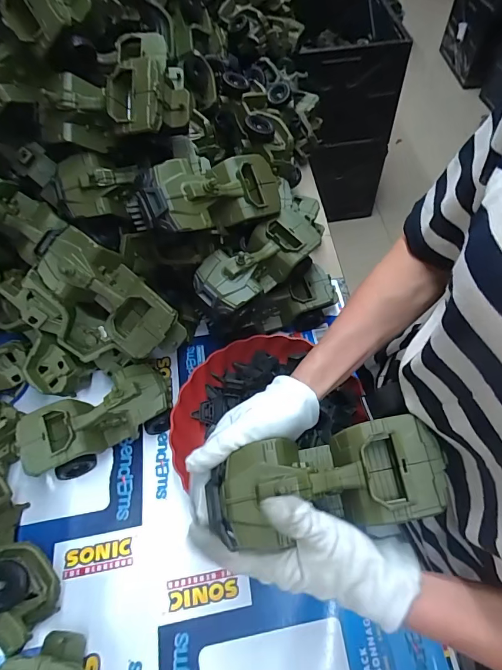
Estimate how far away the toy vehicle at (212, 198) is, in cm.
48.3
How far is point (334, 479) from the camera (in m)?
0.293
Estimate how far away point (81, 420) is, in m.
0.459
